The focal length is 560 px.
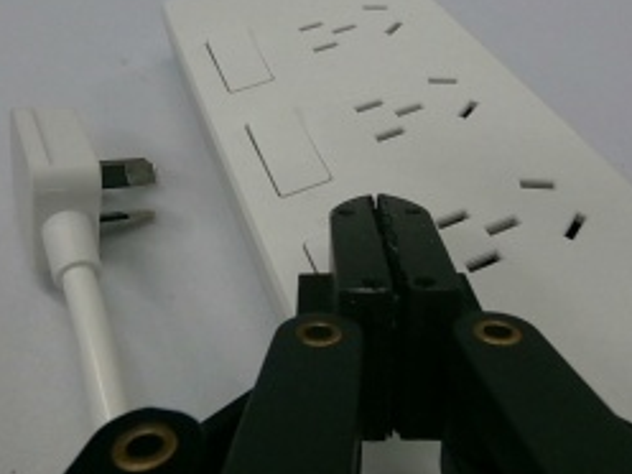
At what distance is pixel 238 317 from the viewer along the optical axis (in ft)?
0.466

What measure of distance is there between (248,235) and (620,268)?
8.3 cm

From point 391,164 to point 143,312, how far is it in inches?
2.91

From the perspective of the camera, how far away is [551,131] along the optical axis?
13.8 cm

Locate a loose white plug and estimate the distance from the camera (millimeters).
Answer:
(49,166), 128 millimeters

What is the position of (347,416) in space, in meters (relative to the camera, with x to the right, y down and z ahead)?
(0.003, 0.018, 0.058)

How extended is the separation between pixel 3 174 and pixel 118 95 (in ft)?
0.157

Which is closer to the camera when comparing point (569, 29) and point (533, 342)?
point (533, 342)

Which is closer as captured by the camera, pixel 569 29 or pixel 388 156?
pixel 388 156

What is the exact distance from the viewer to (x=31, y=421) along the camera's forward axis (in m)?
0.130

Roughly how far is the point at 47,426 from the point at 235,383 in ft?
0.143

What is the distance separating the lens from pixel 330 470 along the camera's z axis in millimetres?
51

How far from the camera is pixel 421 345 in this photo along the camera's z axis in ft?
0.247

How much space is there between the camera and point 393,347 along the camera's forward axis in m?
0.077

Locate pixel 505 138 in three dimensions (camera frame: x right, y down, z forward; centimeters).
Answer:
(4.8, -2.5, 13.8)

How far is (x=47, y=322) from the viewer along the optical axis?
14.6cm

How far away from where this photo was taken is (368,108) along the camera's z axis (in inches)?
5.87

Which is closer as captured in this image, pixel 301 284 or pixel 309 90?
pixel 301 284
